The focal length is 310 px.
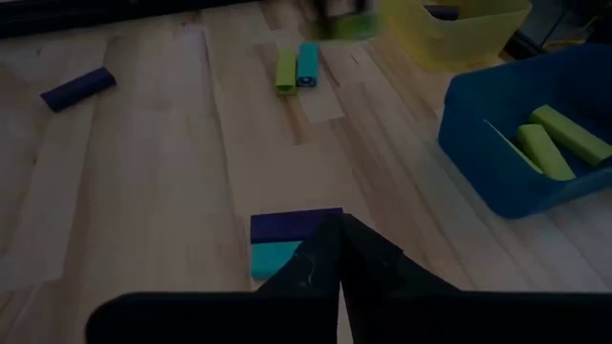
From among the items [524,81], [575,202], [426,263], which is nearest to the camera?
[426,263]

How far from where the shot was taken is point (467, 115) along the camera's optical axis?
263 mm

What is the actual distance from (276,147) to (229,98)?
98 millimetres

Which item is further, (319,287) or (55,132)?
(55,132)

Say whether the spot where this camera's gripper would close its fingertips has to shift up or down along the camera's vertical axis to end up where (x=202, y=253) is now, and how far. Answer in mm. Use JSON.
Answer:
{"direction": "down", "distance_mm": 46}

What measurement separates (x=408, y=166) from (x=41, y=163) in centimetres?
36.6

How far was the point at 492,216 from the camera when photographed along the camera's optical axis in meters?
0.266

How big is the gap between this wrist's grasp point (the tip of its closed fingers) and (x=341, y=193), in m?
0.175

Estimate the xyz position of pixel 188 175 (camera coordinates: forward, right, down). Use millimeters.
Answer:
(298, -115, 1)

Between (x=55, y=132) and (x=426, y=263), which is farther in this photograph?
(x=55, y=132)

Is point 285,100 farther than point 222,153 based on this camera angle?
Yes

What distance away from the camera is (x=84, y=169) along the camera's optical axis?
0.305 meters

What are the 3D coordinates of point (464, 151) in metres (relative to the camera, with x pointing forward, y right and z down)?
(0.281, 0.141, -0.020)

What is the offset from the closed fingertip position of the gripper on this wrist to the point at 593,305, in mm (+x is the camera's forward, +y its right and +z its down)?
(-74, 22, -4)

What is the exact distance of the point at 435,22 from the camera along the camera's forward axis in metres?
0.345

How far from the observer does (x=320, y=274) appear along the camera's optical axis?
0.208ft

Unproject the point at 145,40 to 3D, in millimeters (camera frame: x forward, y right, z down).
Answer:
(449, -237, -194)

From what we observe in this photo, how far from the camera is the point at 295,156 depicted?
0.311m

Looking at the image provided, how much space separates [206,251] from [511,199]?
0.245 meters

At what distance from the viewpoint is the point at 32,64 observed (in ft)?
1.366

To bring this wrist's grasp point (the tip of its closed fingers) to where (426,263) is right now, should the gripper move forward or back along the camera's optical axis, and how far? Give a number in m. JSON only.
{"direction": "forward", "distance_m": 0.134}

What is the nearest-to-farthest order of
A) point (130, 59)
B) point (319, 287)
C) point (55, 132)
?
1. point (319, 287)
2. point (55, 132)
3. point (130, 59)

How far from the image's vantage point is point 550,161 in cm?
28.4

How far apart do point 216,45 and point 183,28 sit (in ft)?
0.259

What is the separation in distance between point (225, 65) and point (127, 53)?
0.483 feet

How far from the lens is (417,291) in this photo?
0.056 metres

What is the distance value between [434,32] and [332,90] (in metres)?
0.132
